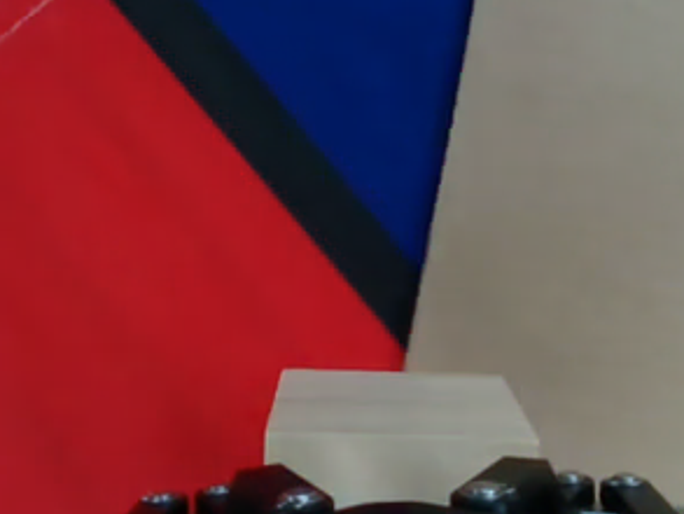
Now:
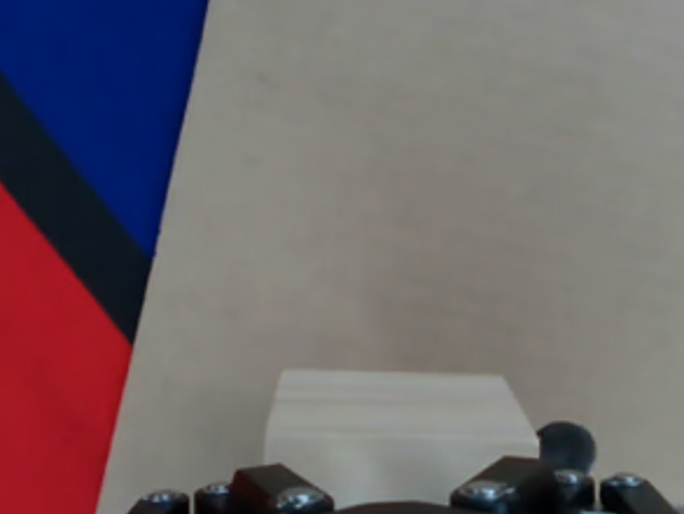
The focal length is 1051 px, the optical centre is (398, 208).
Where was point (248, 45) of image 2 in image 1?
[504, 59]
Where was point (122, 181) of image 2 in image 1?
[389, 194]
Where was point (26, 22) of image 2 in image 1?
[297, 48]
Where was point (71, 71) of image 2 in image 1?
[339, 92]
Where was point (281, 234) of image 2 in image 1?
[540, 238]
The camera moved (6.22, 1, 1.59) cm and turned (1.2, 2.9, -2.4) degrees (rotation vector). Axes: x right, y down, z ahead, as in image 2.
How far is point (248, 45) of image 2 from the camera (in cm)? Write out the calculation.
Match in image 1: (504, 59)
Lens distortion: small
Without the rotation = (504, 59) rotated by (-1.2, -2.9, 2.4) degrees = (456, 85)
Disparity in x = 456 − 248 = 208 px
Pixels from centre = 456 − 398 = 58 px
Depth = (focal length × move right − pixels from centre × move ahead) / disparity = (1051 × 6.22 − 58 × 1.59) / 208 = (6537.22 − 92.22) / 208 = 6445 / 208 = 31.0 cm
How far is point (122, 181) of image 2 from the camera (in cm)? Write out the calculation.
Match in image 1: (389, 194)
Lens distortion: small
Without the rotation = (389, 194) rotated by (-1.2, -2.9, 2.4) degrees = (336, 215)
Disparity in x = 336 − 122 = 214 px
Pixels from centre = 336 − 398 = -62 px
Depth = (focal length × move right − pixels from centre × move ahead) / disparity = (1051 × 6.22 − (-62) × 1.59) / 214 = (6537.22 − (-98.58)) / 214 = 6635.8 / 214 = 31.0 cm
